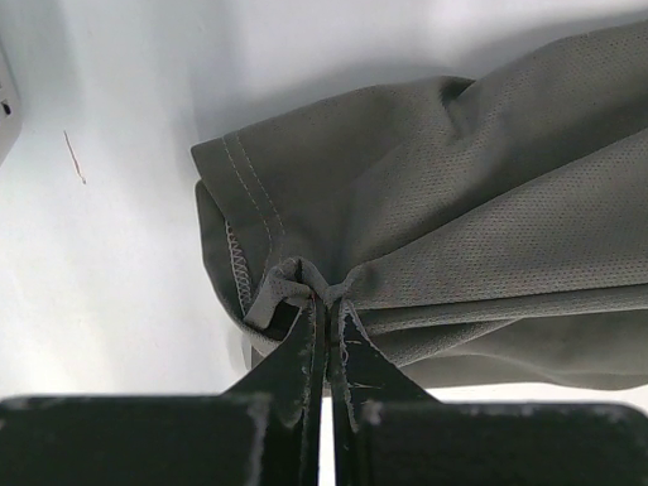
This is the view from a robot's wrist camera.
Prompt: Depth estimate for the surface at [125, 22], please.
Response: Approx. 19.8 centimetres

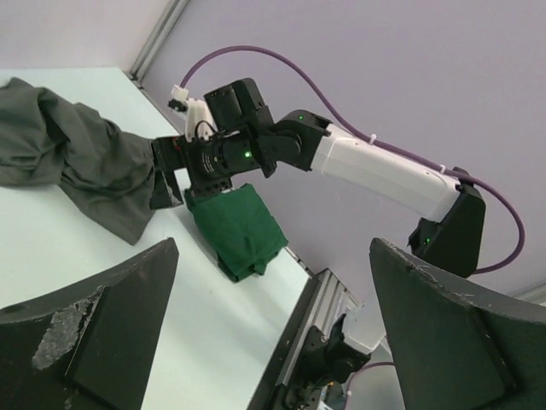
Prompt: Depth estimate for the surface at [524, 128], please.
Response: Approx. 63.8 centimetres

